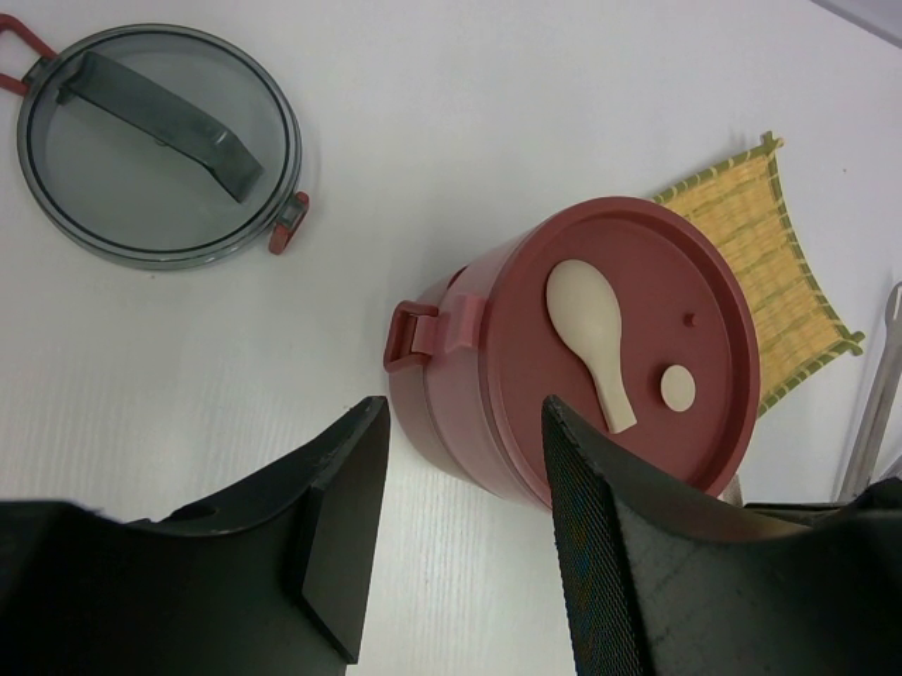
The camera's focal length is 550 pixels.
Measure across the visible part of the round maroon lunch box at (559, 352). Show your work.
Actual size ≈ 18.1 cm
Opposite edges: (385, 366), (755, 338)
Size in pixels = √((755 - 385)² + (366 - 338)²) = 371 px
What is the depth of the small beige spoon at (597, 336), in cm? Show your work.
Actual size ≈ 6.7 cm
Opposite edges: (561, 264), (629, 400)
Size in pixels = √((629 - 561)² + (400 - 264)²) = 152 px
Distance from the camera = focal length · actual size / size in pixels = 550 · 6.7 / 152 = 24.2 cm
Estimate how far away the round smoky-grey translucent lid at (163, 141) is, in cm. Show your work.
Actual size ≈ 14.0 cm
Opposite edges: (46, 212), (270, 78)
Size in pixels = √((270 - 46)² + (212 - 78)²) = 261 px
Distance from the camera = focal length · actual size / size in pixels = 550 · 14.0 / 261 = 29.5 cm
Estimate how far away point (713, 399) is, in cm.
25.9
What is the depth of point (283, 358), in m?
0.338
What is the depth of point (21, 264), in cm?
29.2
